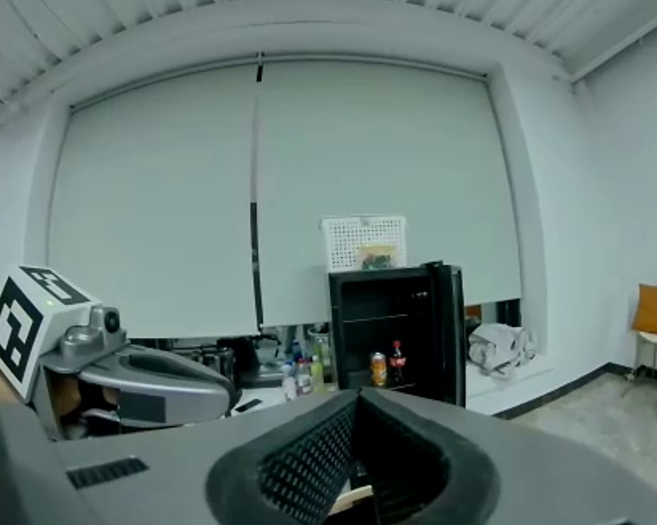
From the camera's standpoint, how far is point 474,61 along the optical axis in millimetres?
1366

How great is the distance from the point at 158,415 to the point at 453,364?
2.742 feet

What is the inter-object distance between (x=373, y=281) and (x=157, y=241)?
134.7cm

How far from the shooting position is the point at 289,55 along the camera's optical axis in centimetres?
143.4

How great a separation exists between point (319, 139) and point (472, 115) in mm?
1183

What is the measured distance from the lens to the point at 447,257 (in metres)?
1.39

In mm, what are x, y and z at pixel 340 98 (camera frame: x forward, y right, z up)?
(1443, 56, 1097)

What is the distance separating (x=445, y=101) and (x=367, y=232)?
1.40m

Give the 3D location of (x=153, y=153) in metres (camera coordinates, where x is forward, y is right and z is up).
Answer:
(1.394, -1.184, 0.719)

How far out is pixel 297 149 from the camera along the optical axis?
1.41m

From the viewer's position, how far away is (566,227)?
3.982 feet

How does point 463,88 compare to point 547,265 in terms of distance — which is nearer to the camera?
point 547,265

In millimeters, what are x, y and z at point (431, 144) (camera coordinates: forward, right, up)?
(1436, 671, 800)

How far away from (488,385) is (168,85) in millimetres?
2984

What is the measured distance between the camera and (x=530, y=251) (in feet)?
4.29

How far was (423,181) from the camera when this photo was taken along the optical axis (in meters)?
1.42

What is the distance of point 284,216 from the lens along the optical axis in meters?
1.39

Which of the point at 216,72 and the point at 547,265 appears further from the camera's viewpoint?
the point at 216,72

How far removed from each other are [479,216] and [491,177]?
334mm

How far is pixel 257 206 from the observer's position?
4.550ft
